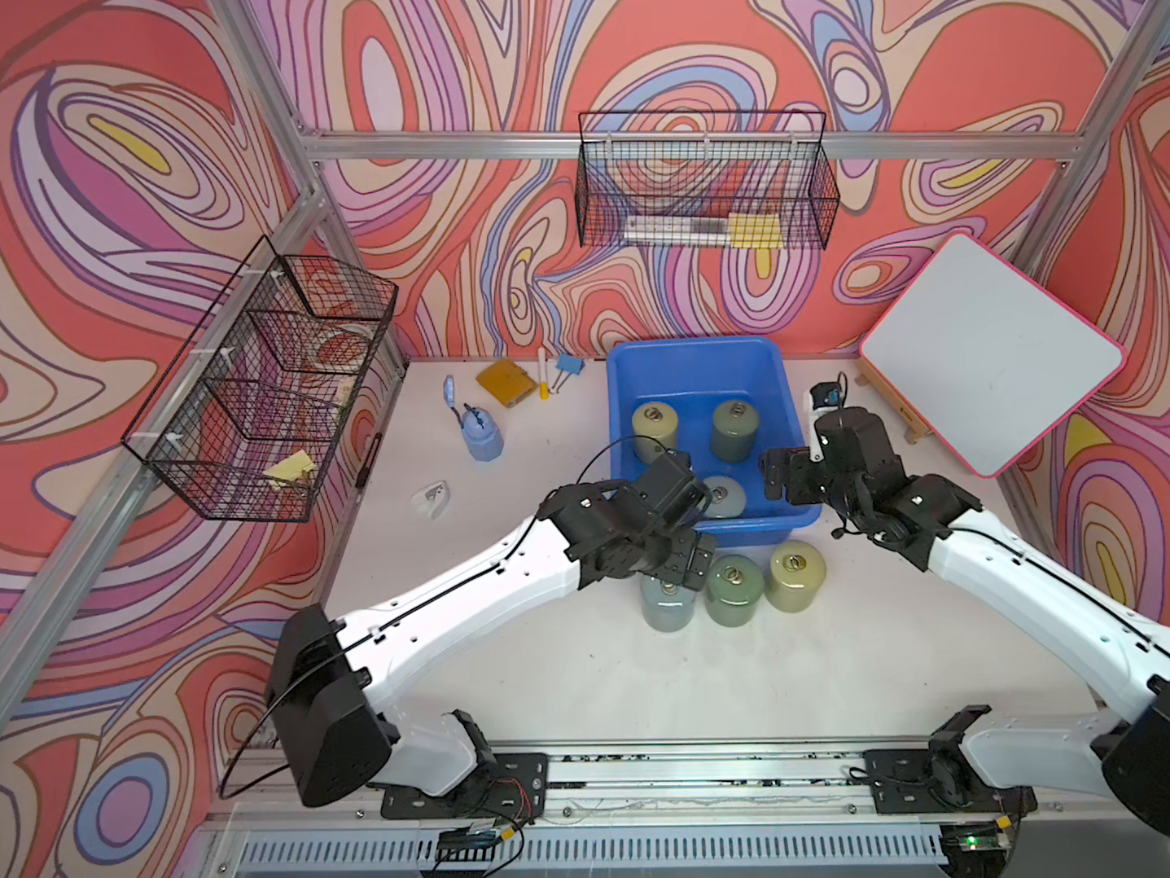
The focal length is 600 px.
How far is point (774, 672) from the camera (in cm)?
84.5
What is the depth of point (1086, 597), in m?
0.463
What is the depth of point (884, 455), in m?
0.599
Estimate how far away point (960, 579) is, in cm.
52.6
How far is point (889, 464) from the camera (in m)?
0.602
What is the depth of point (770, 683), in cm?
82.9
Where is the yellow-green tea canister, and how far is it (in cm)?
(797, 568), 83.6 cm
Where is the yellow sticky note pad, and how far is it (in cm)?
(509, 384), 117.3 cm
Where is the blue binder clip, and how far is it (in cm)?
(567, 365), 120.7 cm
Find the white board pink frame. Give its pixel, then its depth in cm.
(988, 362), 114.3 cm
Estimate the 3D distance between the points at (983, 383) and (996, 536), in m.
0.543
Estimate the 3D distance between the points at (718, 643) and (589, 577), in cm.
43.0
